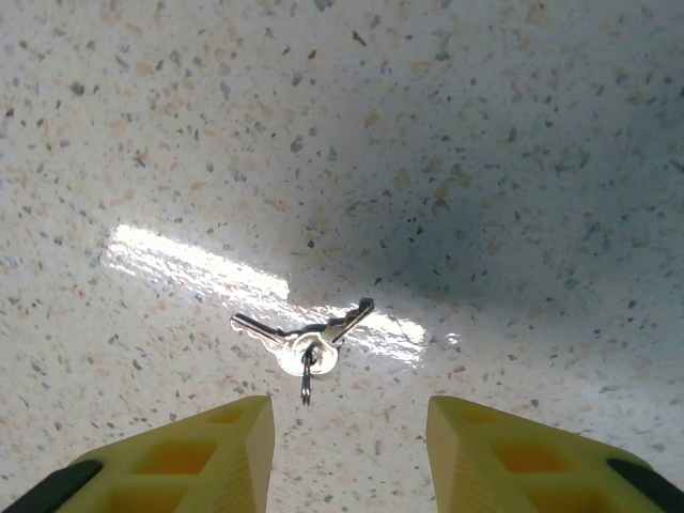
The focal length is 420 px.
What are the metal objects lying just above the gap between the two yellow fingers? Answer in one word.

Keys

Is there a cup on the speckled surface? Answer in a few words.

No, there isn't.

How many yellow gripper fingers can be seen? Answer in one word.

Two

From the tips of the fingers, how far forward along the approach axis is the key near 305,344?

Roughly 4 centimeters.

